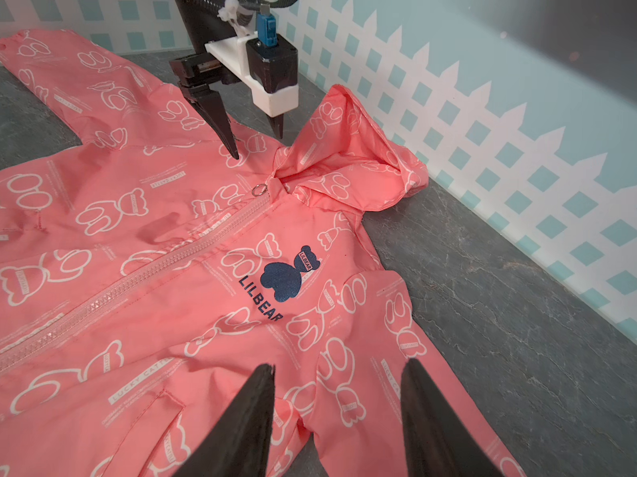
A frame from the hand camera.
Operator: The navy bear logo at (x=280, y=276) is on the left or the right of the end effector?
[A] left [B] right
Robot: A
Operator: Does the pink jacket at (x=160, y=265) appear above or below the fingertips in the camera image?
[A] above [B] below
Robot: A
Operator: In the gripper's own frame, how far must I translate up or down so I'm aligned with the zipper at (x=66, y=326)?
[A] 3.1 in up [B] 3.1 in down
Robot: B
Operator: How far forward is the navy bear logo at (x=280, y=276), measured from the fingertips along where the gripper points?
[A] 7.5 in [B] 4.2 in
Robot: A
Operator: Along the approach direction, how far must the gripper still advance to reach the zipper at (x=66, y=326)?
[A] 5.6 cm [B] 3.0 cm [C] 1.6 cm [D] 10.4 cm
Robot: D
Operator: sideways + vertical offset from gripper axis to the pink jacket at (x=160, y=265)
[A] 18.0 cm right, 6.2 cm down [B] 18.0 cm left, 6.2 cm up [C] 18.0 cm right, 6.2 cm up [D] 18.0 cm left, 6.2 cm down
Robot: D
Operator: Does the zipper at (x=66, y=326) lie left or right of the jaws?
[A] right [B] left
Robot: B
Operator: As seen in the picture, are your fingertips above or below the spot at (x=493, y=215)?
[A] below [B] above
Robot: A
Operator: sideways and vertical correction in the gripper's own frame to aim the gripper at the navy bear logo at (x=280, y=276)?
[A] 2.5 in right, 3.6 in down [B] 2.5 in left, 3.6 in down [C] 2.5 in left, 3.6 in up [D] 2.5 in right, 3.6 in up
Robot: B
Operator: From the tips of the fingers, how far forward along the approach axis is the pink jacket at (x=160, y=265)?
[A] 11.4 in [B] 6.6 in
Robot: B
